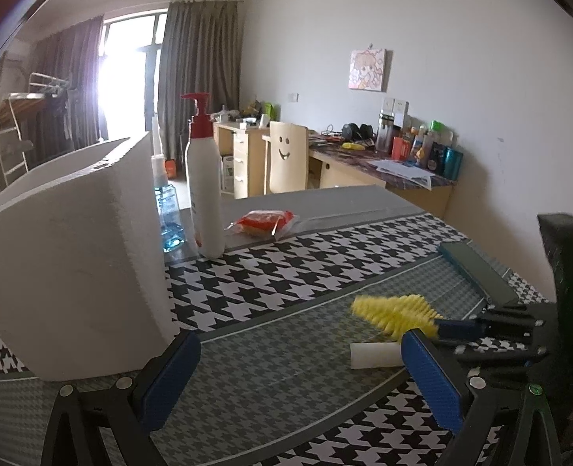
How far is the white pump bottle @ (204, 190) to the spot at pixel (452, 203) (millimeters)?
1176mm

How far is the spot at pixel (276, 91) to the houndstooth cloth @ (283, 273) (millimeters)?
2545mm

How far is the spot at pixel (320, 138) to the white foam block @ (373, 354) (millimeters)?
1322mm

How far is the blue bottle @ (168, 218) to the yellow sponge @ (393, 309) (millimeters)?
287mm

